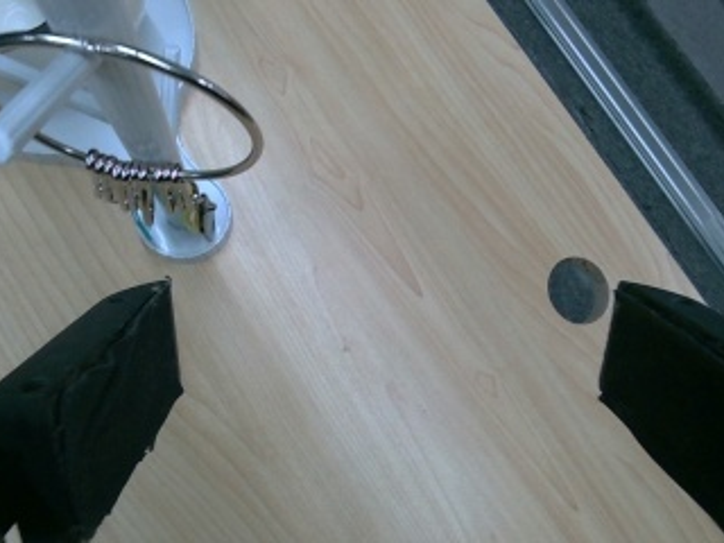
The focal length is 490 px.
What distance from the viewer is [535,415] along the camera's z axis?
0.34 metres

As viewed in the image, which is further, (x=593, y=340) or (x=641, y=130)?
(x=641, y=130)

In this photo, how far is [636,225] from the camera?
1.254ft

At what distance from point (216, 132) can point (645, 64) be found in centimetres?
121.4

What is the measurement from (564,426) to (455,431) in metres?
0.08

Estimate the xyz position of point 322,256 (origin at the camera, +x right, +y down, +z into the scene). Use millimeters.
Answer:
(-27, -10, 325)

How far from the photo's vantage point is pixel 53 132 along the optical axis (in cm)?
29.4

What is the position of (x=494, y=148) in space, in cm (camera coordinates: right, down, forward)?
(9.8, -9.2, 36.9)

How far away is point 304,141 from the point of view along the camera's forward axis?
33.8 centimetres

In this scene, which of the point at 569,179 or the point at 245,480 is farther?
the point at 569,179

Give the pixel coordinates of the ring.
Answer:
(209, 87)

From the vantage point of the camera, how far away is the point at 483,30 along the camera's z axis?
0.39 metres

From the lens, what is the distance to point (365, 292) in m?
0.33

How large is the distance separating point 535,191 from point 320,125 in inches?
6.52

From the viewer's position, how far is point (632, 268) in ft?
1.23

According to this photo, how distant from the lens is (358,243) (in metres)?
0.33

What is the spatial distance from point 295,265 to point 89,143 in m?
0.15
